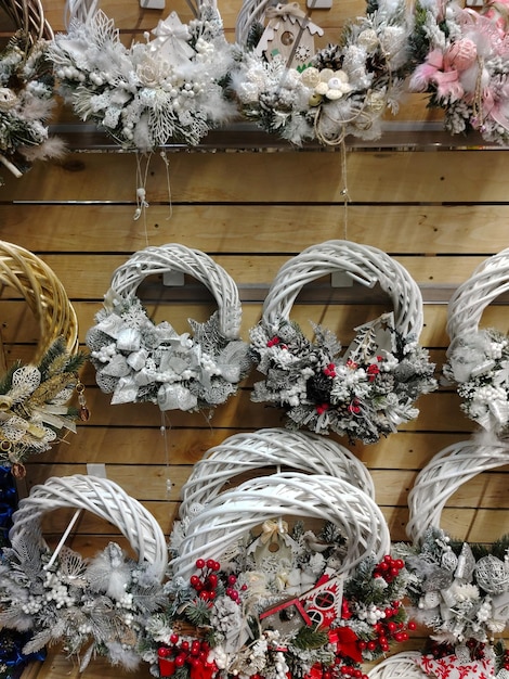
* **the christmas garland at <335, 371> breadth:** 31.5 centimeters
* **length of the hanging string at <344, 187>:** 16.6 centimeters
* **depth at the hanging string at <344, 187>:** 133.7 centimeters
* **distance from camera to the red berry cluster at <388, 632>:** 131.4 centimeters
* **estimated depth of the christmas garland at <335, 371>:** 126.8 centimeters
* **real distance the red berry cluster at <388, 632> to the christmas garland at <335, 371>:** 43.8 centimeters
